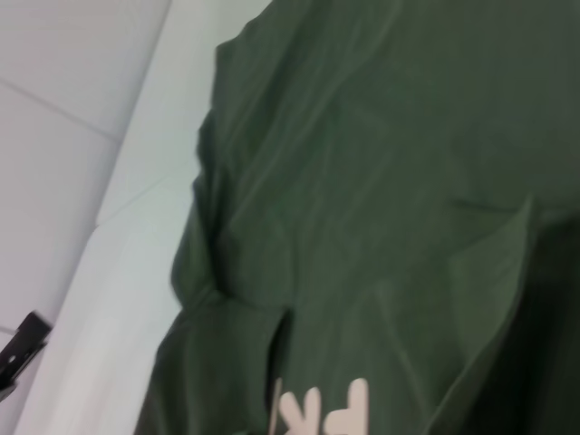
Could you estimate how far the point at [277, 161] is from the camera?
A. 21 cm B. 47 cm C. 31 cm
Answer: B
Could you estimate how far the point at [140, 104] is from the camera?
A. 980 cm B. 218 cm C. 462 cm D. 103 cm
Answer: D
Could you estimate how far the point at [138, 158] is from the camera?
A. 156 cm B. 88 cm
Answer: B
Could you estimate how far the point at [453, 139] is from the camera?
A. 60 cm B. 31 cm
Answer: B
